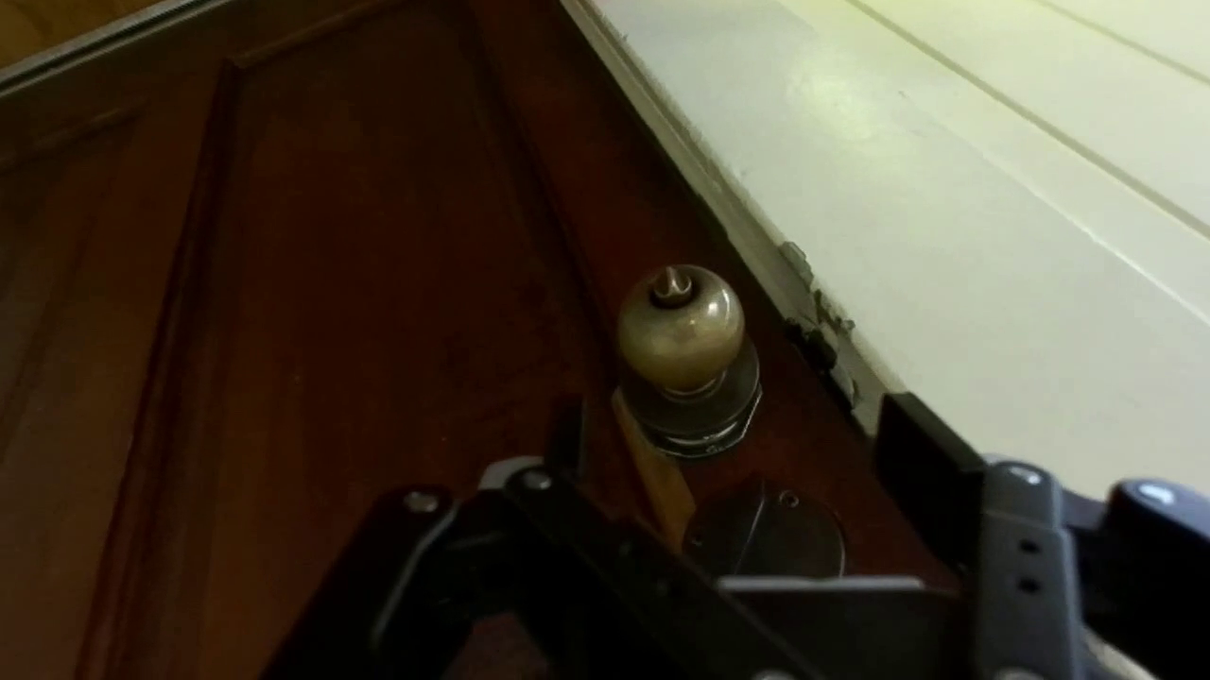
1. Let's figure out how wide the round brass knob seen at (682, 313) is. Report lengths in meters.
About 0.052 m
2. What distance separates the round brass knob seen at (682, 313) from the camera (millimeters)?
About 277 mm
